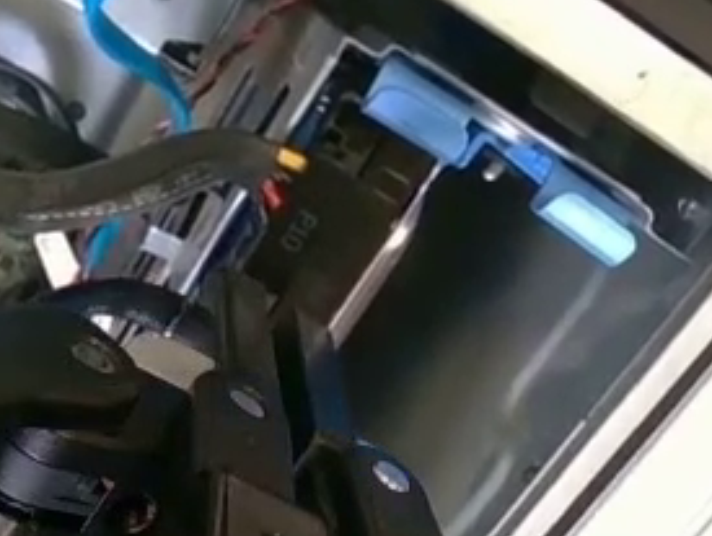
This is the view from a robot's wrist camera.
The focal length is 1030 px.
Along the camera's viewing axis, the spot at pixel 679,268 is 0.177 metres out.
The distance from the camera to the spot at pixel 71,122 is 0.297 metres.
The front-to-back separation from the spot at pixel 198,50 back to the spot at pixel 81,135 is 0.087 metres.
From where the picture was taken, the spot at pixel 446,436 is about 0.226 metres away.
